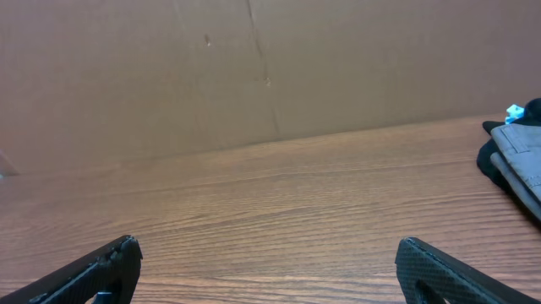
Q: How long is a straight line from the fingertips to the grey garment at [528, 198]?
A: Something like 13.7 in.
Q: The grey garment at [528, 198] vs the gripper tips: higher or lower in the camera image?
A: In the camera image, the grey garment at [528, 198] appears higher than the gripper tips.
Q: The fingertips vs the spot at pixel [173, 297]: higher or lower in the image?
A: In the image, the fingertips appear higher than the spot at pixel [173, 297].
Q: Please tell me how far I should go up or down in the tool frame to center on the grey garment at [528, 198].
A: Go 3.9 in down.
